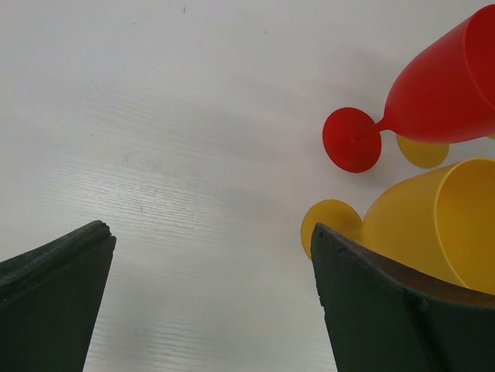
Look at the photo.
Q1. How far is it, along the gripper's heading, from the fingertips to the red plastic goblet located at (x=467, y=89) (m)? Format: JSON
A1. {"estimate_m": 0.101}

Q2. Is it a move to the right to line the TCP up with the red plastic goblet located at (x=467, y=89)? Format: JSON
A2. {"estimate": true}

